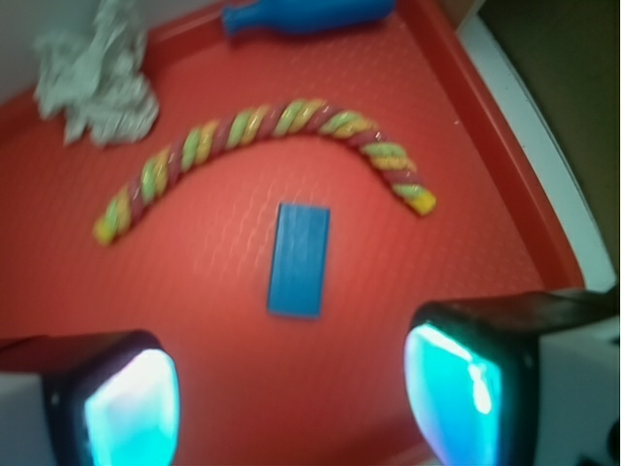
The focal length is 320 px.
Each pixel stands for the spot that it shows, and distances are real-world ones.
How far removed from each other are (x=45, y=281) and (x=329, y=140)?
196mm

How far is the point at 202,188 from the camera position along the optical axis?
0.195m

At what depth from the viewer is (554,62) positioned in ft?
0.600

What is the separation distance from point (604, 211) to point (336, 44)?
0.212 metres

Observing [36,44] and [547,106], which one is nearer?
[36,44]

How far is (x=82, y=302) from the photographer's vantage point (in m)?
0.186

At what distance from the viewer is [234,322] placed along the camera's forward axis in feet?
0.611

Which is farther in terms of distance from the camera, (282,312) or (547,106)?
(547,106)

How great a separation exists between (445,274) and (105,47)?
0.234 metres

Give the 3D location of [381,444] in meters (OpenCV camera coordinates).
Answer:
(0.051, 0.120, 0.180)

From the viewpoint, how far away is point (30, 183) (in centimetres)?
19.3

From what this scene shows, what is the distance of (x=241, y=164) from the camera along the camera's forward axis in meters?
0.197

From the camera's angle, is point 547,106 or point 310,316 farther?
point 547,106

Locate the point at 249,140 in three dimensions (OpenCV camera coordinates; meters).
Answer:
(-0.027, -0.059, 0.193)

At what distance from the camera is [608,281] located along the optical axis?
0.651 feet

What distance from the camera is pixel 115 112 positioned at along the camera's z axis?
0.607ft

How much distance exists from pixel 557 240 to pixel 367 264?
0.387 feet

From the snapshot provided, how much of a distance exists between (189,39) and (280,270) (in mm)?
158

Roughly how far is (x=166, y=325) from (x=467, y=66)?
0.243 m

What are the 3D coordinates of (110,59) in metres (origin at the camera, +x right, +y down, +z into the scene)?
(-0.103, -0.099, 0.169)

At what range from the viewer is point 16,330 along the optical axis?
183 mm
